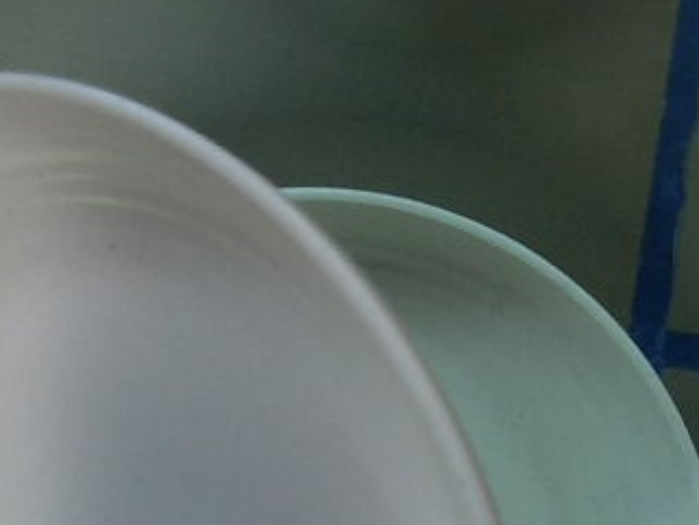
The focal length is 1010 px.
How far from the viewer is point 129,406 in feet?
0.60

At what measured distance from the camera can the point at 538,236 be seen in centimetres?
25.1

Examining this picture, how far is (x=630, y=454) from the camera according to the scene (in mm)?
244

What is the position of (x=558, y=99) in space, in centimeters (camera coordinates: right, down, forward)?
(5.2, -4.1, 25.1)

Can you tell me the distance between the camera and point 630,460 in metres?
0.24

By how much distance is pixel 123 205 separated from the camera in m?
0.17

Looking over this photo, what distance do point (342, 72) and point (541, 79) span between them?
0.05 meters

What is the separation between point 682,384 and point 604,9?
0.10 meters

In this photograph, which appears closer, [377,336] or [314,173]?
[377,336]

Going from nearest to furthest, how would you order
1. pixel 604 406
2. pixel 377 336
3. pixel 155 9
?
pixel 377 336 → pixel 604 406 → pixel 155 9

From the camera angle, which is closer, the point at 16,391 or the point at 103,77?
the point at 16,391

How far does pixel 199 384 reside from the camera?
175mm

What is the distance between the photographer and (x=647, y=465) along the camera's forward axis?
24.3 cm

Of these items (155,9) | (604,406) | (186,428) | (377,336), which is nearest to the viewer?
(377,336)

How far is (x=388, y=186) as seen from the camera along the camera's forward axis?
0.846 feet

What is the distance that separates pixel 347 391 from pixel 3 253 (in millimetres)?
72

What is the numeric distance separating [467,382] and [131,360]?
9.7 centimetres

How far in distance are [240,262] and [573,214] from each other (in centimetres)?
11.4

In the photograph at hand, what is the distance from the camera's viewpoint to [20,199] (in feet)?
0.59

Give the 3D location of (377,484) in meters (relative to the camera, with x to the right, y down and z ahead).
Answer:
(0.005, 0.036, 0.160)

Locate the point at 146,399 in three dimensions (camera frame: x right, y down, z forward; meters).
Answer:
(-0.036, 0.024, 0.181)

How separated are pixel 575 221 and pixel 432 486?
116 millimetres
